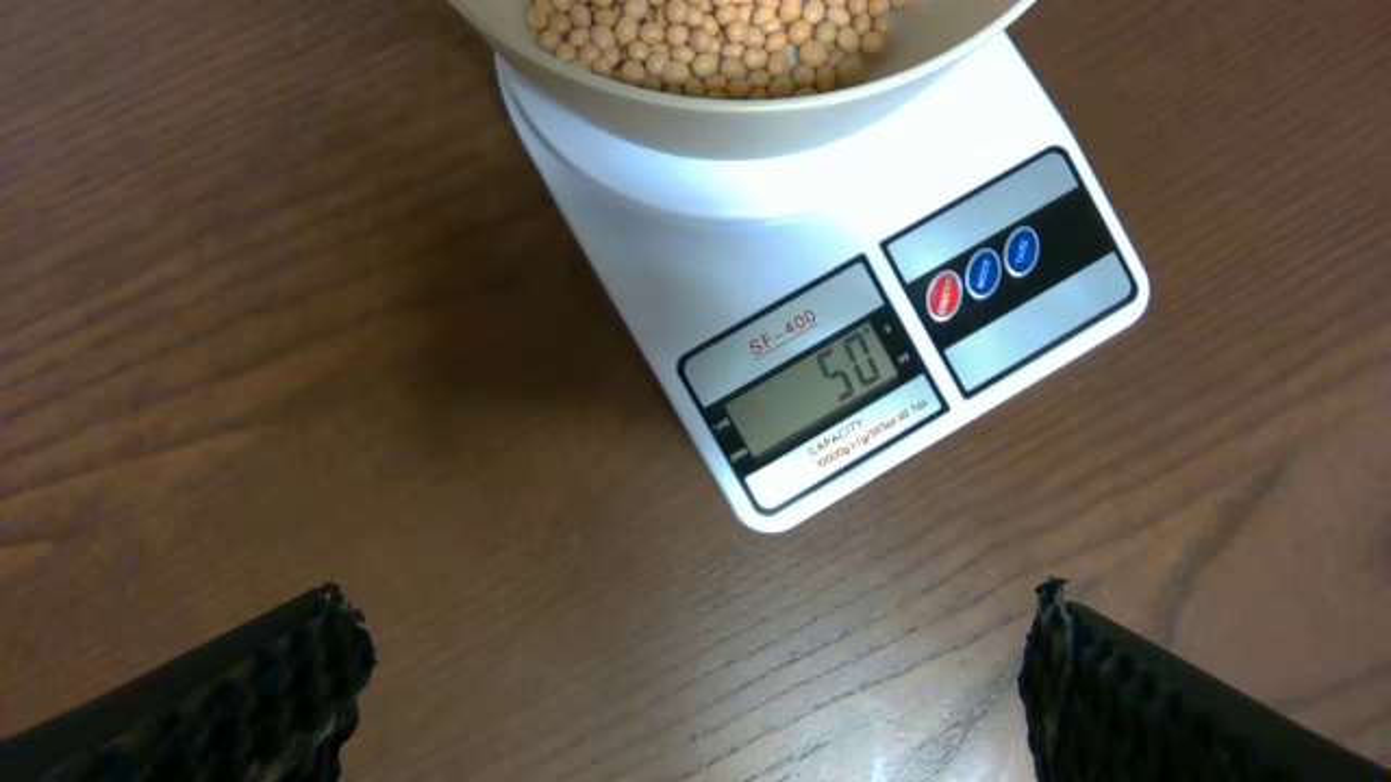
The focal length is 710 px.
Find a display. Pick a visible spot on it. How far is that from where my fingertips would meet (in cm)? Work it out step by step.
Where the fingertips would meet: at (694, 641), depth ≈ 9.5 cm
Display: at (848, 368), depth ≈ 21.5 cm
Forward = object depth − fingertip depth = 21.5 − 9.5 = 12.0 cm
Right of the fingertips ≈ 4.6 cm
Down from the fingertips ≈ -4.1 cm
Distance = √(forward² + right² + down²) = √(12.0² + 4.6² + (-4.1)²) = 13.5 cm
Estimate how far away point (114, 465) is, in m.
0.228
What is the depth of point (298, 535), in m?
0.226
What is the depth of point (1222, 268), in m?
0.238
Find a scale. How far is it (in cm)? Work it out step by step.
Position in the image: (857, 283)
Edge pixels: (619, 309), (1032, 71)
Apparent size = √((1032 − 619)² + (309 − 71)²) = 477 px
Physical size ≈ 15.0 cm
Depth = focal length × physical size ÷ apparent size = 710 × 15.0 ÷ 477 = 22.3 cm
